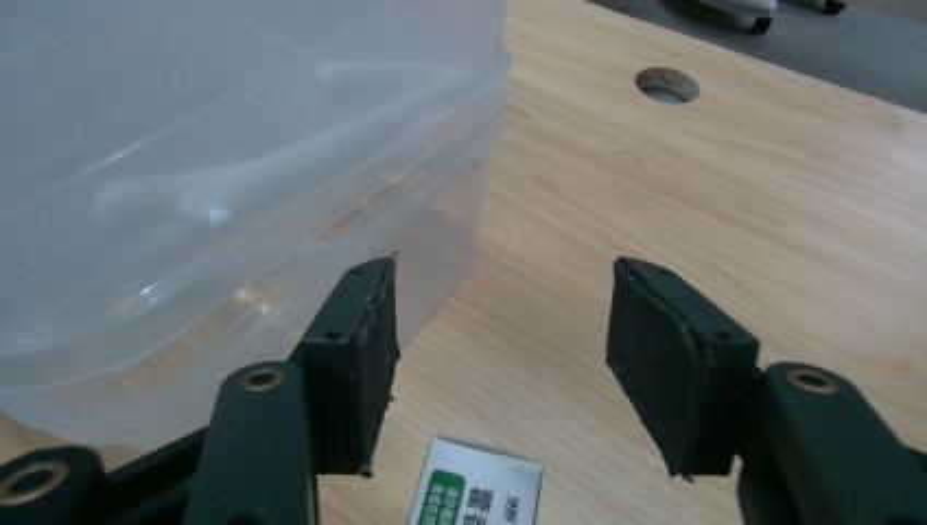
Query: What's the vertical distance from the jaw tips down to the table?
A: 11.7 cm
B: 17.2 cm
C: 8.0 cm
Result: A
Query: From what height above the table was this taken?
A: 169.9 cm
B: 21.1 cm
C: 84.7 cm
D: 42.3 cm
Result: B
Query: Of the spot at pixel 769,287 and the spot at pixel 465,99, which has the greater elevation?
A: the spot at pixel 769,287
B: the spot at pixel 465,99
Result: B
